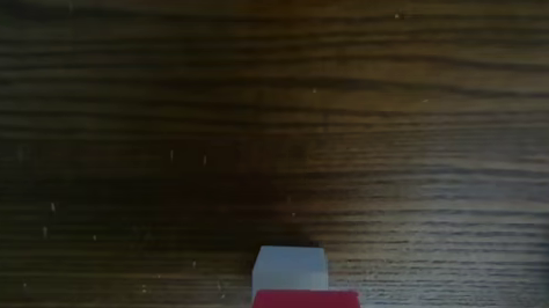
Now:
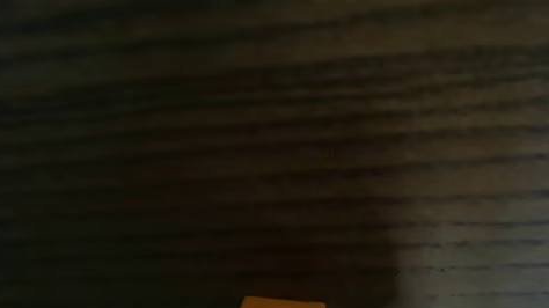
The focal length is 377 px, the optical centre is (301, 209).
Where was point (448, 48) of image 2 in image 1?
out of view
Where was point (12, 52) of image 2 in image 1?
out of view
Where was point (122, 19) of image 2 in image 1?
out of view
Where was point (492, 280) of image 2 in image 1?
out of view
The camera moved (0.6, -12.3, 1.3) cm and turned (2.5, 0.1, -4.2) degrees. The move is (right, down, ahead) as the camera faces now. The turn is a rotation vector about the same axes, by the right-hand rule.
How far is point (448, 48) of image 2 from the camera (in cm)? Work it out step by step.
Same point in image 1: out of view, so can't triangulate
Depth ≈ 10.4 cm
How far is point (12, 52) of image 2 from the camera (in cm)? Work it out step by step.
Same point in image 1: out of view, so can't triangulate
Depth ≈ 10.7 cm
